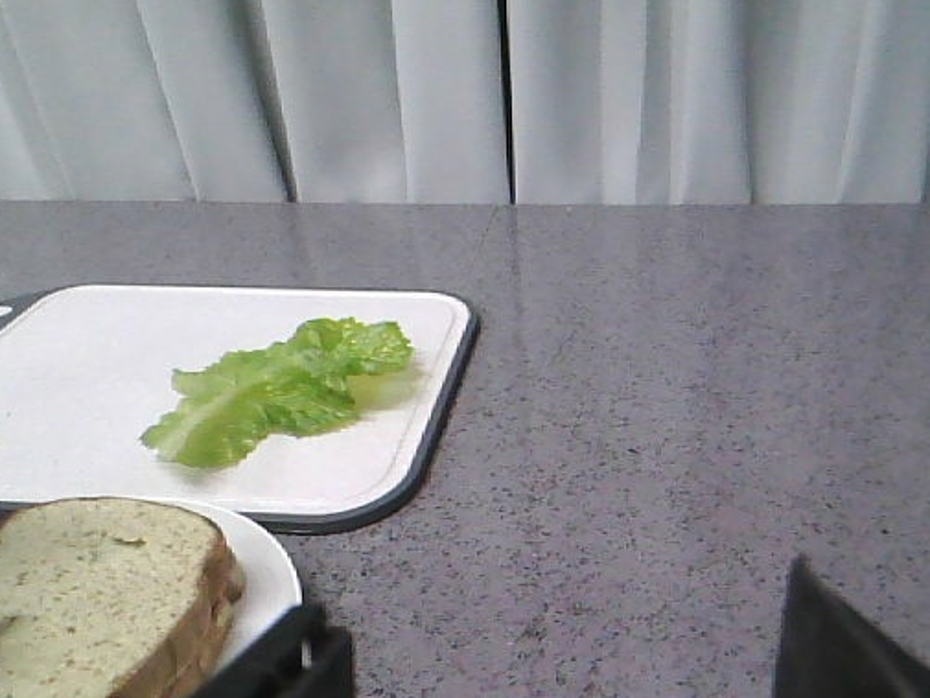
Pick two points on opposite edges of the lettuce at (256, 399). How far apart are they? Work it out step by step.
Physical size ≈ 15.1 cm
Opposite edges: (142, 442), (409, 342)
Size in pixels = √((409 - 142)² + (442 - 342)²) = 285 px
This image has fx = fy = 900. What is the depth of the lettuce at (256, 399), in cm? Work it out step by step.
Depth = focal length · physical size / size in pixels = 900 · 15.1 / 285 = 47.7 cm
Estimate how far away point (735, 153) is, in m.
0.738
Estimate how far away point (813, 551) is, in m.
0.403
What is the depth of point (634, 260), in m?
0.672
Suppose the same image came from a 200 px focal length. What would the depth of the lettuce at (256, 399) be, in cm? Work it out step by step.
Depth = focal length · physical size / size in pixels = 200 · 15.1 / 285 = 10.6 cm
